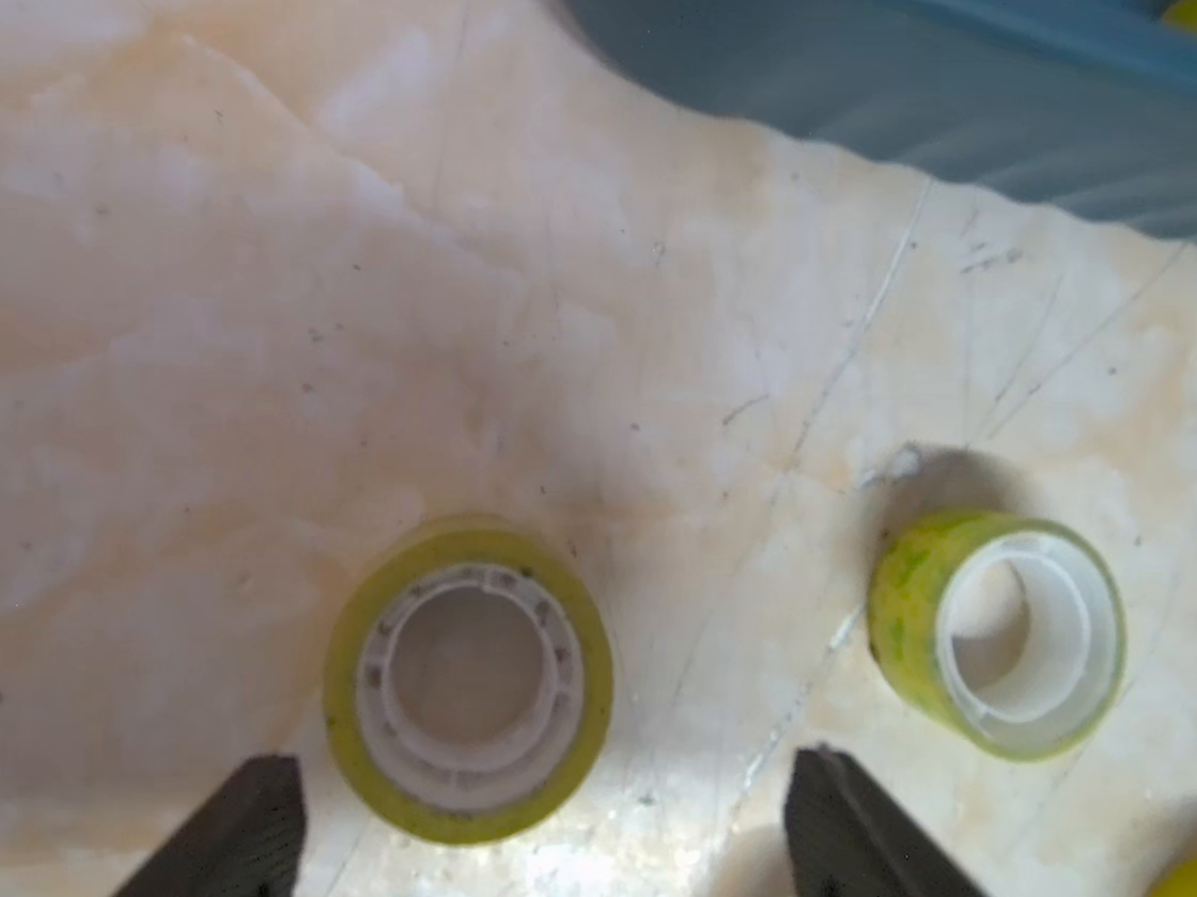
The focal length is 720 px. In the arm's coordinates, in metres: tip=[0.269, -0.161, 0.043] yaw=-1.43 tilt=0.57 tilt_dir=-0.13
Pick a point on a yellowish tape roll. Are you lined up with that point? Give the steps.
Yellowish tape roll: pixel (469, 670)
Where the gripper would land: (514, 716)
Offset right in the image: about -0.006 m
Offset up in the image: about 0.005 m
Image right, in the arm's axes = (cos(yaw), sin(yaw)) = (cos(-1.43), sin(-1.43)) = (0.140, -0.990)
Image up, in the arm's axes = (-sin(yaw), cos(yaw)) = (0.990, 0.140)
Move = offset right * image right + offset up * image up = -0.006 * (0.140, -0.990) + 0.005 * (0.990, 0.140) = (0.004, 0.007) m
Goal = tip + move = (0.269, -0.161) + (0.004, 0.007) = (0.273, -0.154) m
Length of the move = sqrt(0.004^2 + 0.007^2) = 0.008 m
Lined up (within 0.02 m)? 0.008 < 0.02, so yes
